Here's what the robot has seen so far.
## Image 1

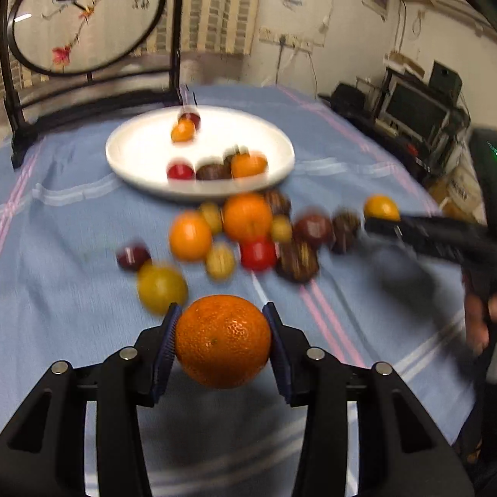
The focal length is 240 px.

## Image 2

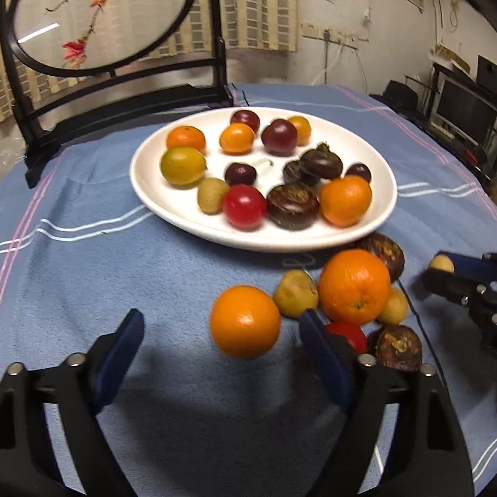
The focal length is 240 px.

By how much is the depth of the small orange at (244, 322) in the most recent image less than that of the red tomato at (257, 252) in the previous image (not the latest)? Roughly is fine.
9 centimeters
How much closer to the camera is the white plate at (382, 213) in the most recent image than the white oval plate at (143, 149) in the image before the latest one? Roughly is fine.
17 centimeters
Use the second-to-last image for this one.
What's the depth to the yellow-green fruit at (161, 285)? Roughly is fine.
15 centimeters
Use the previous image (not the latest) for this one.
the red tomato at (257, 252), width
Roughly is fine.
3 centimeters
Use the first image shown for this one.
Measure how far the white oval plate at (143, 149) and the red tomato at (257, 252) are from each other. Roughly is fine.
24 centimeters
